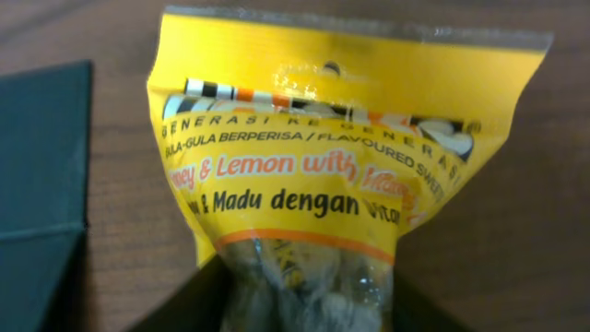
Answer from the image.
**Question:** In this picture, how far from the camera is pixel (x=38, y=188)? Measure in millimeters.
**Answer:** It's roughly 126 millimeters from the lens.

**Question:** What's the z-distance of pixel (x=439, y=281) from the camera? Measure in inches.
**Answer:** I'd estimate 4.1 inches.

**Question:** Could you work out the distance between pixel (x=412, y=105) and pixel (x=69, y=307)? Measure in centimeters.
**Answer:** Around 14.5 centimeters, point to point.

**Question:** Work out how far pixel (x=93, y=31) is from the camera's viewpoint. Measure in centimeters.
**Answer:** Pixel (x=93, y=31) sits about 14.5 centimeters away.

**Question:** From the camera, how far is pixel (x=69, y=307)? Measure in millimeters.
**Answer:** Somewhere near 115 millimeters.

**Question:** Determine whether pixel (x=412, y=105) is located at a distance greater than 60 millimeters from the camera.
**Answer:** Yep.

